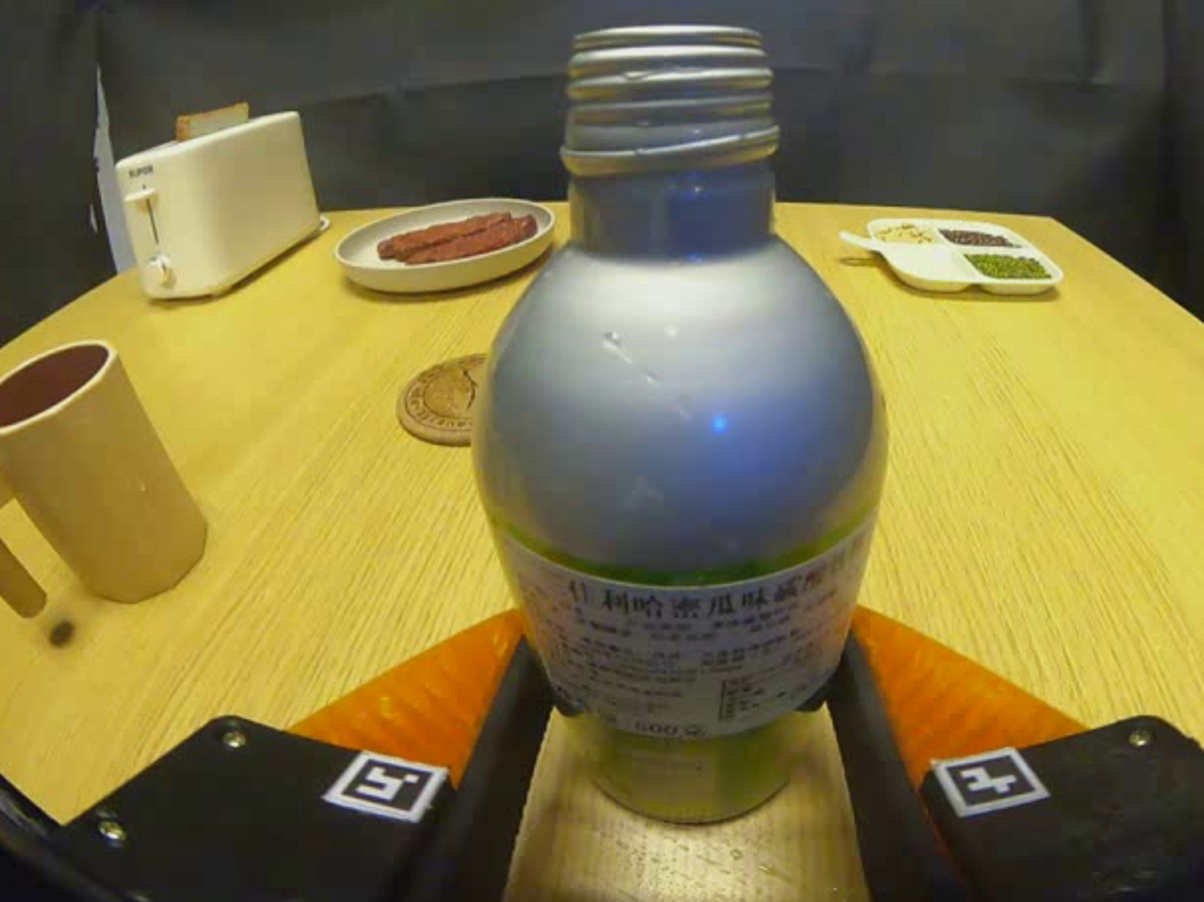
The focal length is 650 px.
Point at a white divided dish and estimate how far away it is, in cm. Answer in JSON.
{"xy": [960, 255], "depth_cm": 47.7}
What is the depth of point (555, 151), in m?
0.803
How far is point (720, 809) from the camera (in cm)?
12.6
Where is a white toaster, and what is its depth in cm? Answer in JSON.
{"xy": [219, 205], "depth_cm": 48.1}
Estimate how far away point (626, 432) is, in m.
0.075
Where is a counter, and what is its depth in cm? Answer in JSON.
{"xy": [1157, 491], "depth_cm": 23.6}
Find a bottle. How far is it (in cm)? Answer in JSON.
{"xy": [680, 432], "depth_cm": 7.4}
